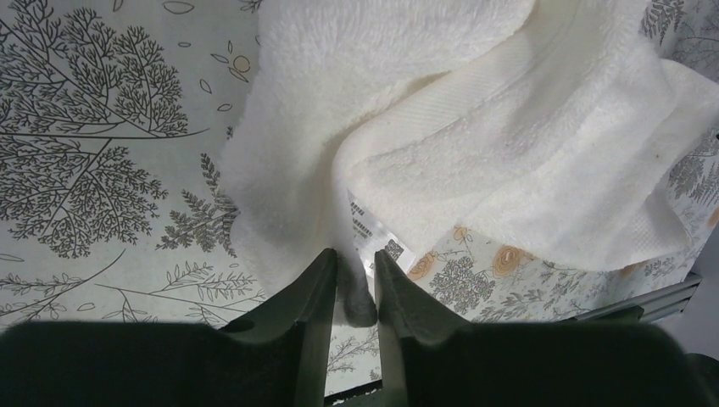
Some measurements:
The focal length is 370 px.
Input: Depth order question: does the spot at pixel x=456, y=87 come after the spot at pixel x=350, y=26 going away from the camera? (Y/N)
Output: Y
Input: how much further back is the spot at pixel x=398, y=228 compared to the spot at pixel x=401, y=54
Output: around 0.085 metres
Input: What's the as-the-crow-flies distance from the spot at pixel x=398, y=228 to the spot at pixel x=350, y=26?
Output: around 0.120 metres
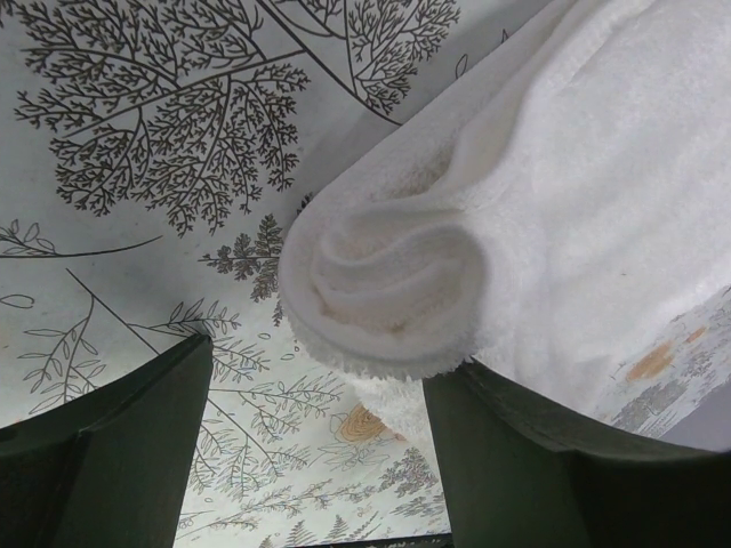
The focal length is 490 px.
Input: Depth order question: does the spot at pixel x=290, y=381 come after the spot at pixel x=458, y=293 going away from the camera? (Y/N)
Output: Y
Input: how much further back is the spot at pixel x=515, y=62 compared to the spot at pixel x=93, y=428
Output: around 0.056 metres
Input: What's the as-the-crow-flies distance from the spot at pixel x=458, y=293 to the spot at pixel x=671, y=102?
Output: around 0.099 metres
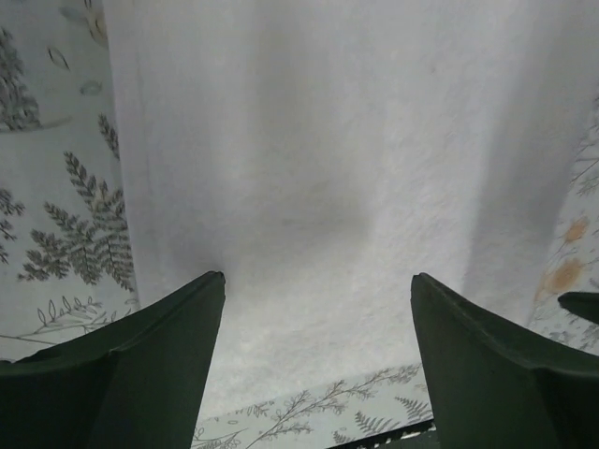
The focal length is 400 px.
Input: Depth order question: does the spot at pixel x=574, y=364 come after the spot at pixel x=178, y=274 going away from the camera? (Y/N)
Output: N
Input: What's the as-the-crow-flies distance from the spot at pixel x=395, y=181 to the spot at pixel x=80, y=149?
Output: around 0.131 metres
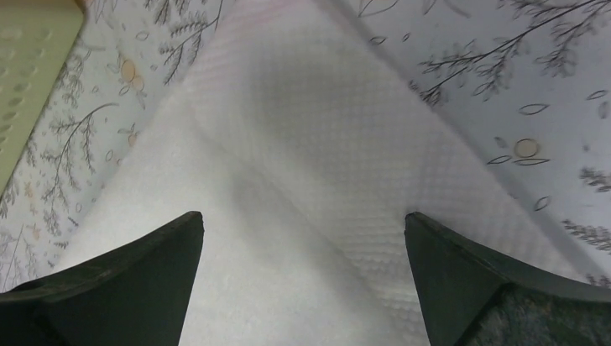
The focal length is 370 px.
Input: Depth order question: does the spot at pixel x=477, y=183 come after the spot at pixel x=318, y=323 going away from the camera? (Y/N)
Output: N
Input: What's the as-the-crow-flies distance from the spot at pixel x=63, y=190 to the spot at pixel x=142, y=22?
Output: around 0.159 metres
